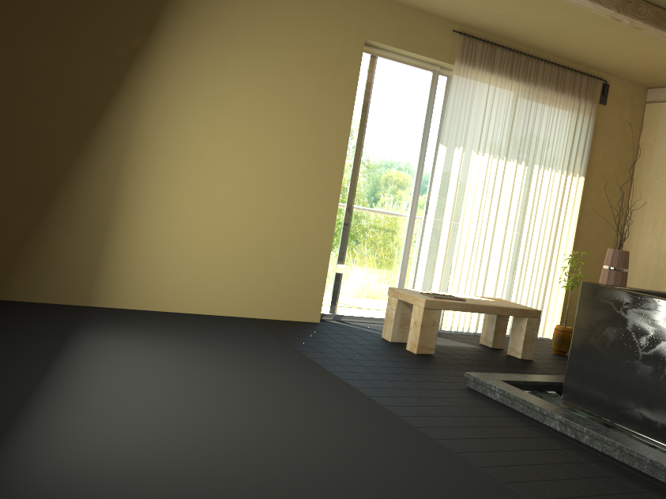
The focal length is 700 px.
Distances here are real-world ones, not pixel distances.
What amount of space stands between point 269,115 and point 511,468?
3312 millimetres

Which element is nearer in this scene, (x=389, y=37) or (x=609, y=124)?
(x=389, y=37)

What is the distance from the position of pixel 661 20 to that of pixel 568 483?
341 cm

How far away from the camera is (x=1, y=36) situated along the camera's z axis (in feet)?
14.6

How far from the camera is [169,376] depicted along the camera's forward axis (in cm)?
348

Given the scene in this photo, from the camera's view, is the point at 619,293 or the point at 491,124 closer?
the point at 619,293

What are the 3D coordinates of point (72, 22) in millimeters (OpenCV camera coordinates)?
(-1707, -1489, 4627)

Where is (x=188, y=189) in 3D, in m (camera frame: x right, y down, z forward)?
(-1.04, -0.43, 5.10)

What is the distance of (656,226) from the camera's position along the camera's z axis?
22.2ft

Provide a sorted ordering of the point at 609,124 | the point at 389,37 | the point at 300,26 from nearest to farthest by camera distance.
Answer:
the point at 300,26 → the point at 389,37 → the point at 609,124

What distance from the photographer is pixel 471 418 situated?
3545 millimetres

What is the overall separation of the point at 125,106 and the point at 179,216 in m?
0.85

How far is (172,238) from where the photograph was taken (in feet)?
16.7

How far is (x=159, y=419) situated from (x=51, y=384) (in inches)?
22.5

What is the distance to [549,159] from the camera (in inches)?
256

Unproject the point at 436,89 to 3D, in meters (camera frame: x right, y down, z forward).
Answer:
(0.91, -1.41, 6.10)

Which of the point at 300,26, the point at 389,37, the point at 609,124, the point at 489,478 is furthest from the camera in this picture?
the point at 609,124

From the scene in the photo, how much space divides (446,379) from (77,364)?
2.16 metres

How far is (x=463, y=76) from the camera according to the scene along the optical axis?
5969 millimetres

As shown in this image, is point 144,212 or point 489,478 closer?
point 489,478

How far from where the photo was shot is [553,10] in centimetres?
514

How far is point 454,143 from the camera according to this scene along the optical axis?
6.00 metres

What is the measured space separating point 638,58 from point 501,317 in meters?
2.59
